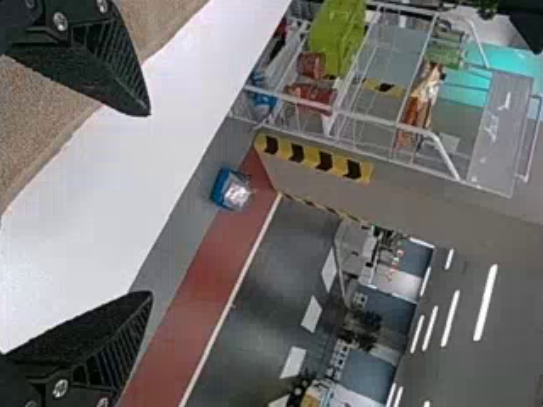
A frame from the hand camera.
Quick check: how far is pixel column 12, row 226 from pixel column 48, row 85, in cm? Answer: 10.6 cm
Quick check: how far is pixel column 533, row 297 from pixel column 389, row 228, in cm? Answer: 263.4 cm
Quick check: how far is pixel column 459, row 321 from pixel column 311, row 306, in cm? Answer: 290.8 cm
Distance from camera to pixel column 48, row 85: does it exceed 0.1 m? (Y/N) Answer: Y
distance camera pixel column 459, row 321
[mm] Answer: 6810 mm
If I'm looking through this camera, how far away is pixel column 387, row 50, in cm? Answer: 231.5 cm
